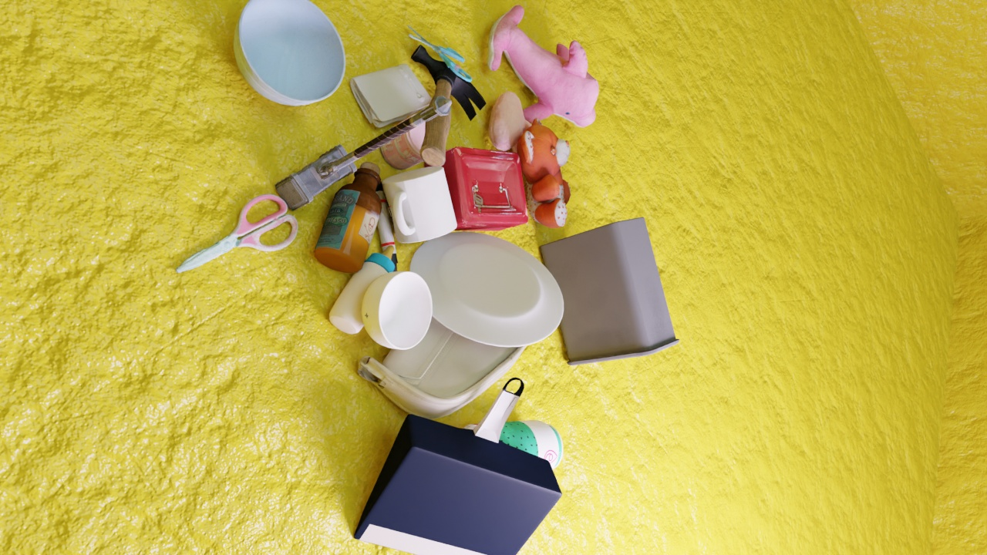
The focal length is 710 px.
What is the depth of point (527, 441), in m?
1.04
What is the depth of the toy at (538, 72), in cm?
127.8
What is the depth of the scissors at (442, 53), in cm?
115.6
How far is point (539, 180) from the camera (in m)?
1.17
